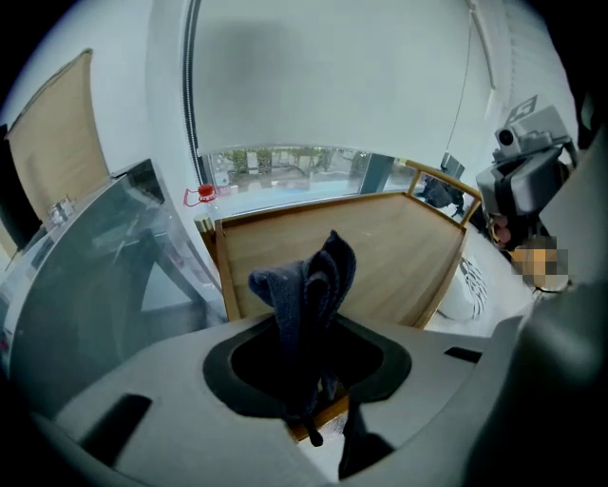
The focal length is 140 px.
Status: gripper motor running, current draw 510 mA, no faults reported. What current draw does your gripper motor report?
The gripper motor reports a current draw of 510 mA.
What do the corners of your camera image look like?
The corners are dark, with the wide-angle view curving around them.
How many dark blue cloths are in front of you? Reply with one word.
One
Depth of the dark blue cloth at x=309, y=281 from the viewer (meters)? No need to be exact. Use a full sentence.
The dark blue cloth at x=309, y=281 lies at roughly 0.08m from the camera.
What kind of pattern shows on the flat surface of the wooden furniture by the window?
Light wood grain
